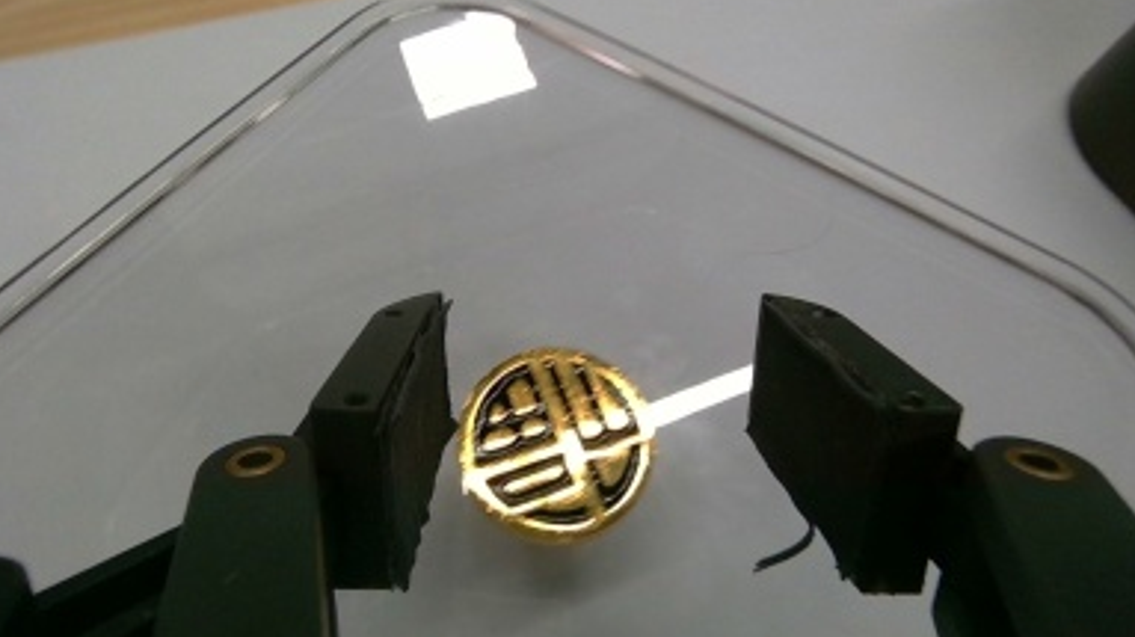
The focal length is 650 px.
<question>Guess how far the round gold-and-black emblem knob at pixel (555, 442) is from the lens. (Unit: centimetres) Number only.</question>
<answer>11</answer>
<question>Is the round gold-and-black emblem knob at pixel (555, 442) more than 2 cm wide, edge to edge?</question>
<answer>Yes.</answer>
